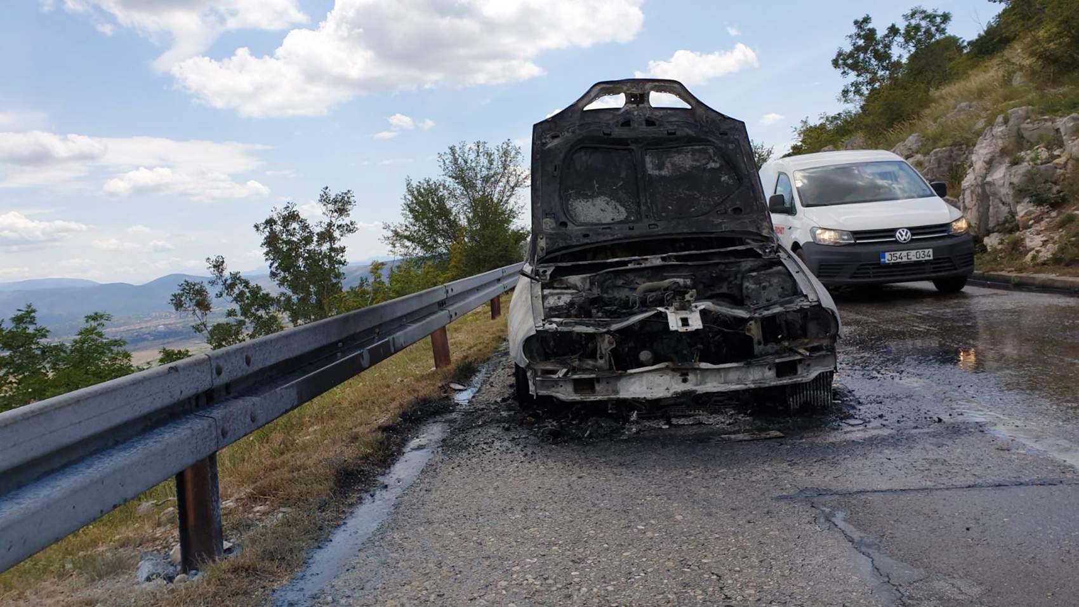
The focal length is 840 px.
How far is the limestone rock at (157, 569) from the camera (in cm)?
334.4
